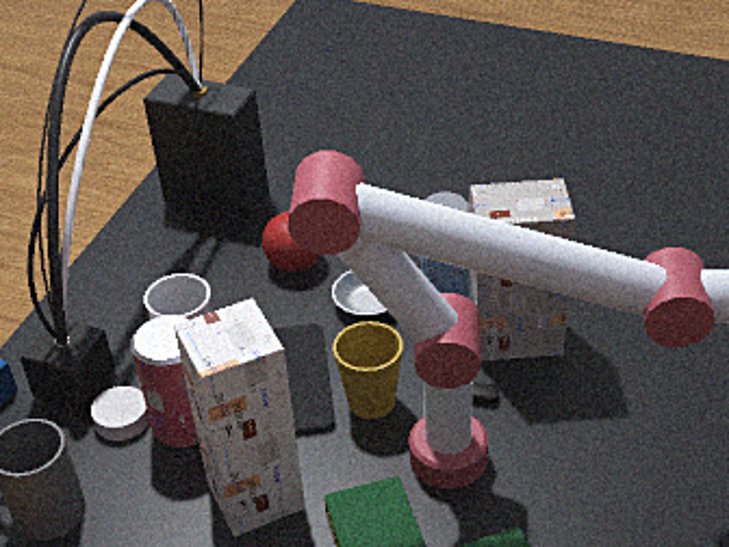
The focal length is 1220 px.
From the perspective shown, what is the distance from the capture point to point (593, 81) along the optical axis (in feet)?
5.432

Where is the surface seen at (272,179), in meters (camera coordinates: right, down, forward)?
(-0.114, -0.116, 1.525)

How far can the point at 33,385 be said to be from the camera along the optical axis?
4.092 feet

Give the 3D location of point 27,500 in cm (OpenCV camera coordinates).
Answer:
(-29.8, 20.1, 108.7)

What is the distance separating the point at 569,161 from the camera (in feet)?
4.994

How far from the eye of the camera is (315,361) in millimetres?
1270

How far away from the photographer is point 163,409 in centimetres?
116.2

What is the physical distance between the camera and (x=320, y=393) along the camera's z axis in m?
1.235

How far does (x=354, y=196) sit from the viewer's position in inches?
37.48

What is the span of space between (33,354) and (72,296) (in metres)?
0.164

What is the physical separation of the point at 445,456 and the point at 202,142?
498mm

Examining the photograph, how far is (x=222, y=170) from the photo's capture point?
1.426 metres

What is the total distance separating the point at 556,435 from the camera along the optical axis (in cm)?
118.7

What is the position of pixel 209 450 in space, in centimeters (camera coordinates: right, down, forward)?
(-13.6, 15.5, 107.6)
